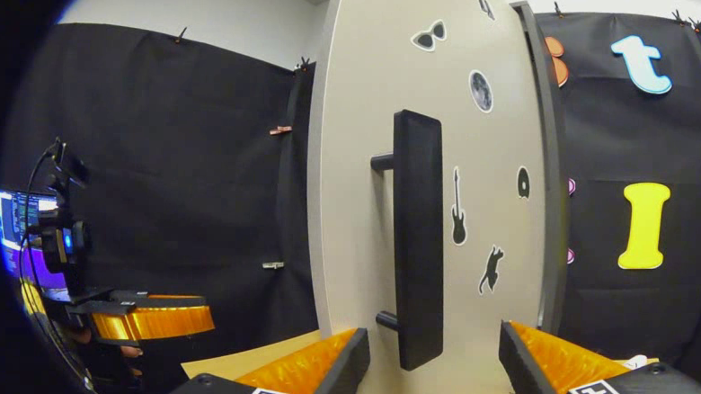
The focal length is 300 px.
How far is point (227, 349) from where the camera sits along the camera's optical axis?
3.669 ft

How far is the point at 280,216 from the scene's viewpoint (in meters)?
1.34

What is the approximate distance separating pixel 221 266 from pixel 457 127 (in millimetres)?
1260

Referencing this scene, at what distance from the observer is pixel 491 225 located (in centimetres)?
23.3

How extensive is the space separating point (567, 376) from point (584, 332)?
892 mm

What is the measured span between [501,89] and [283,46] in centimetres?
185.6

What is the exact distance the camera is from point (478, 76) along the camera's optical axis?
0.774ft

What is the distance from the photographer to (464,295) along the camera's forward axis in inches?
8.12

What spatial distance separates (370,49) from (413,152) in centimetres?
8.7

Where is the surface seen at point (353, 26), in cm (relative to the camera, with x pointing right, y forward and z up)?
(-0.5, 15.5, 12.2)

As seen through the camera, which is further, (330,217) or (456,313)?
(456,313)

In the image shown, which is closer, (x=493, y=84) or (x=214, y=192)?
(x=493, y=84)

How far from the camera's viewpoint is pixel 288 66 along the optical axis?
158.8 centimetres

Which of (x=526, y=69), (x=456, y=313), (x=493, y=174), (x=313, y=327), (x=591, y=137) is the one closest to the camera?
(x=456, y=313)

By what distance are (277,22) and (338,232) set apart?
210.9 centimetres

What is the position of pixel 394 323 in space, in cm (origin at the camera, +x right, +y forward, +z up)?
(2.2, 14.9, -8.1)

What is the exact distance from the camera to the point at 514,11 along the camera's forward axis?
33.6cm

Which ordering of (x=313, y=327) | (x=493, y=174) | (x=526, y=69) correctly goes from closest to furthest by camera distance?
(x=493, y=174), (x=526, y=69), (x=313, y=327)

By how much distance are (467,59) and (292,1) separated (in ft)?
7.25

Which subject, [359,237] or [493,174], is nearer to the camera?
[359,237]

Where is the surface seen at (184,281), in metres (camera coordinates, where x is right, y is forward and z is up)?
(-0.794, 1.131, -0.419)

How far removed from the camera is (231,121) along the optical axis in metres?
1.26

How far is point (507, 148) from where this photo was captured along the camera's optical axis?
0.26 m
